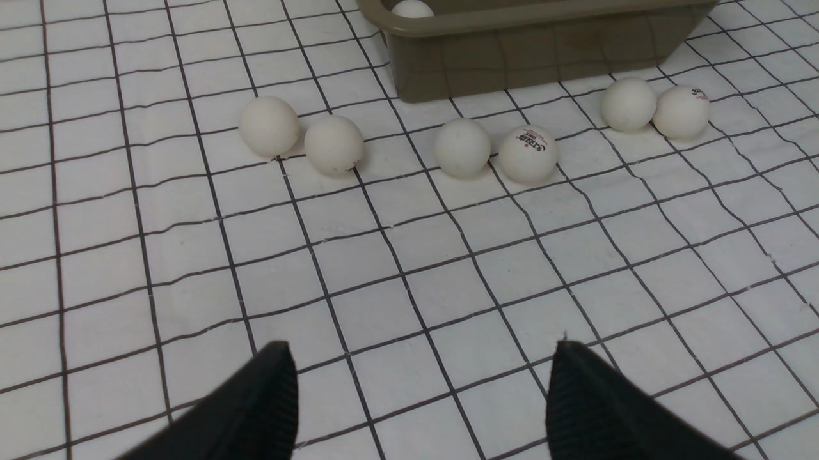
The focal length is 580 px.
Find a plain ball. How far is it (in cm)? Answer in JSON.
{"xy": [269, 119], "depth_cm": 39.2}
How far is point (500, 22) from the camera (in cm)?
38.6
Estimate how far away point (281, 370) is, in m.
0.104
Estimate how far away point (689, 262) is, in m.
0.391
